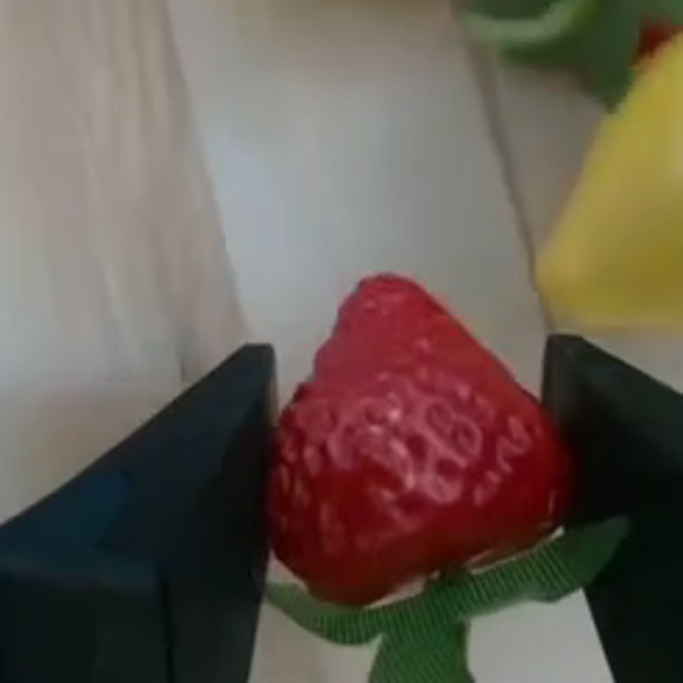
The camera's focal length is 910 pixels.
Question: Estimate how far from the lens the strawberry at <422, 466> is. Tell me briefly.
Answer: The camera sees the strawberry at <422, 466> at a depth of 3.2 inches.

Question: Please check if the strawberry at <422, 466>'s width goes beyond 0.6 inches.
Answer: yep

